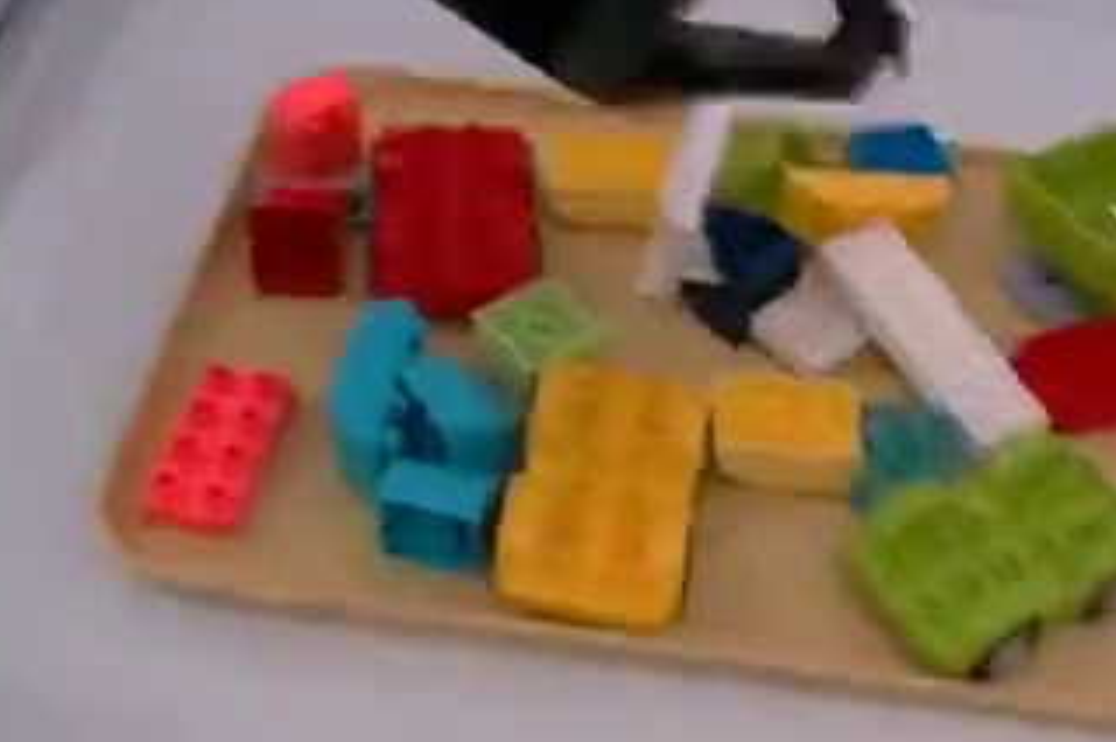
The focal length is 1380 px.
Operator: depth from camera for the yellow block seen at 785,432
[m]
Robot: 0.45 m
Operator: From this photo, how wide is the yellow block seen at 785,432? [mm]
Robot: 47 mm
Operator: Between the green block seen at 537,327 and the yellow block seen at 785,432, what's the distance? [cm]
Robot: 9 cm
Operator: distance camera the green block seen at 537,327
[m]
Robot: 0.48 m
